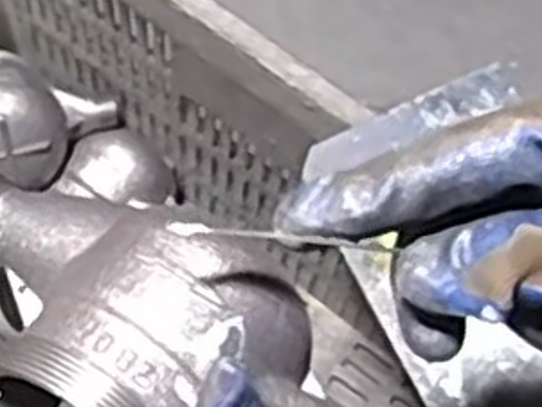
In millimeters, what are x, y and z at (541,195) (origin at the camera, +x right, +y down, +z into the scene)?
(73, -2, 323)

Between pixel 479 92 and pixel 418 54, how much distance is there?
0.32 metres

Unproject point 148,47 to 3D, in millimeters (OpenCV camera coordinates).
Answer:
(-72, -91, 686)

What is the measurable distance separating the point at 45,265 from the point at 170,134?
0.39 metres

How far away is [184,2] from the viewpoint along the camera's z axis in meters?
0.61

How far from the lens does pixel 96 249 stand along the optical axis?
0.36 meters

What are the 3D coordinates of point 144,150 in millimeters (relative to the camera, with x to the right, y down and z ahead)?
(-84, -35, 777)

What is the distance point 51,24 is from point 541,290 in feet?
1.66

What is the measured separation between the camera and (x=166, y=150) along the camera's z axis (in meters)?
0.79

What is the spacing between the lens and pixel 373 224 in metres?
0.33

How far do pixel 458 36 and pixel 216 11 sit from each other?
0.35 m

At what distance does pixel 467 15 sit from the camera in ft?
3.03

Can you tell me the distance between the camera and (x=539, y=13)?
3.048ft

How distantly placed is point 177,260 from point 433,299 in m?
0.08

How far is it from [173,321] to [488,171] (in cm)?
9.9

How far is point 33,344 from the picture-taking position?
1.132ft

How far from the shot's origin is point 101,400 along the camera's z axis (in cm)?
32.7

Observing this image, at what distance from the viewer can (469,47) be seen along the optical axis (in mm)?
915
